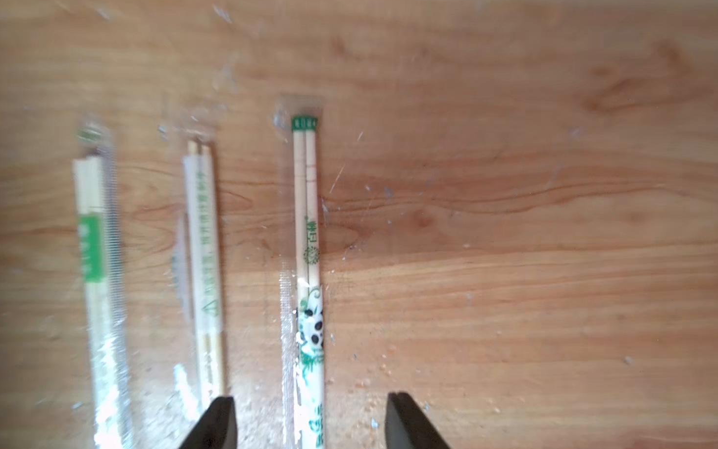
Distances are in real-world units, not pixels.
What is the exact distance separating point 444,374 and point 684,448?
0.137m

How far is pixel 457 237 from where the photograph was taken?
0.164 m

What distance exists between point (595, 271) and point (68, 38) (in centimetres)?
26.1

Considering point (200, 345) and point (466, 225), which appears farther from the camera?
point (466, 225)

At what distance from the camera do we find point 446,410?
6.72 inches

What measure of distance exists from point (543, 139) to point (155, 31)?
0.181m

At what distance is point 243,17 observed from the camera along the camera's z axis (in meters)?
0.138

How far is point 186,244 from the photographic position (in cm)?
13.9

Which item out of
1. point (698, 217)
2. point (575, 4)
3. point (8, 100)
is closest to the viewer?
point (8, 100)

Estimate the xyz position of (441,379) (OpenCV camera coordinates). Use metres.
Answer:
(0.039, 0.071, 0.169)

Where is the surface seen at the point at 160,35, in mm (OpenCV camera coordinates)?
(-86, -77, 132)

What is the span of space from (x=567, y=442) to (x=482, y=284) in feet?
0.300

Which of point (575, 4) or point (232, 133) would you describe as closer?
point (232, 133)

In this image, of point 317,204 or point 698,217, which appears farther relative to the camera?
point 698,217

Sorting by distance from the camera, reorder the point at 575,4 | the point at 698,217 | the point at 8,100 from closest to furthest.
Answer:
the point at 8,100
the point at 575,4
the point at 698,217

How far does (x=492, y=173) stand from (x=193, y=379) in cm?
16.6

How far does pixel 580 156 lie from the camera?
6.80 inches

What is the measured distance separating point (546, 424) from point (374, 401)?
89 mm

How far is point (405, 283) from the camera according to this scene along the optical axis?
161 millimetres

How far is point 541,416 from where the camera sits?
0.181 metres

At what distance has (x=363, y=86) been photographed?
0.151 meters

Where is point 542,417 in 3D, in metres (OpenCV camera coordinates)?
(0.090, 0.091, 0.181)

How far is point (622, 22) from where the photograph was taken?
6.75 inches
